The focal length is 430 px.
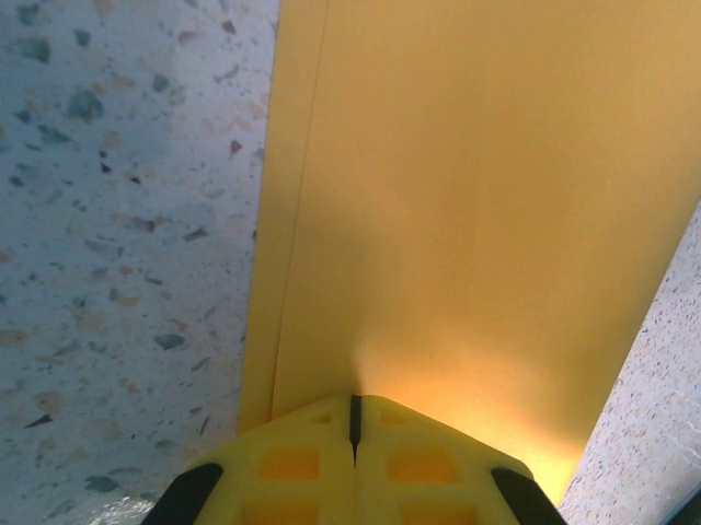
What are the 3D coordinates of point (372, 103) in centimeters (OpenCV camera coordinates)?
(0.4, -2.7, 7.1)

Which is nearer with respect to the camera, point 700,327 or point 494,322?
point 494,322

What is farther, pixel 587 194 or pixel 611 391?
pixel 611 391

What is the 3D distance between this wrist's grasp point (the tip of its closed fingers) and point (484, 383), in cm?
4.5

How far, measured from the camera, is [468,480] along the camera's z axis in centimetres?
6.0

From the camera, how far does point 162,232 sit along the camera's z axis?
0.061 m

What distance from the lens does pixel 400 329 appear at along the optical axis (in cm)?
9.3

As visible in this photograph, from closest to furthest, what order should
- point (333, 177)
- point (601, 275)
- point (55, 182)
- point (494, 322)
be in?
point (55, 182), point (333, 177), point (494, 322), point (601, 275)

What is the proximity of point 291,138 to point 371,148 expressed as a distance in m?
0.015

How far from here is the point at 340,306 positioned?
82mm

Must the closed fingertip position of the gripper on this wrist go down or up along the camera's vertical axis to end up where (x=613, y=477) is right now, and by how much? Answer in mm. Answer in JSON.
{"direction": "down", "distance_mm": 79}

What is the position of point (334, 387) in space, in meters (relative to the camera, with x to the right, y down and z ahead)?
(-0.003, 0.026, 0.089)

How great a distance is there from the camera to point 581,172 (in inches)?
4.33

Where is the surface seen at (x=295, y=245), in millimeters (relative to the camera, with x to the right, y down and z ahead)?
(-9, -3, 73)

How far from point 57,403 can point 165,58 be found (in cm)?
5.0

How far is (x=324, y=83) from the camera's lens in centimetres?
6.6

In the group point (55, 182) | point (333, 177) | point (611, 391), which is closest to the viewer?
point (55, 182)

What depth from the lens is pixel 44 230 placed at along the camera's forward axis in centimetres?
5.3

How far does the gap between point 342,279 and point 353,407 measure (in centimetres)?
2.5

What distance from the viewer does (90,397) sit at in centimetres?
6.3

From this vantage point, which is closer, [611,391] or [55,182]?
[55,182]

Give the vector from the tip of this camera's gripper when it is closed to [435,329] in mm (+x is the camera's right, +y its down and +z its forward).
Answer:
(19, -18, 7)

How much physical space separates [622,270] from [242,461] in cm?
13.7

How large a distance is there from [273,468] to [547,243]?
0.285 ft

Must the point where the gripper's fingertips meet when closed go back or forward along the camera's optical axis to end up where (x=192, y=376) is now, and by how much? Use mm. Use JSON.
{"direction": "back", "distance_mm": 22}

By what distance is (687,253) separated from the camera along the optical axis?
171 millimetres
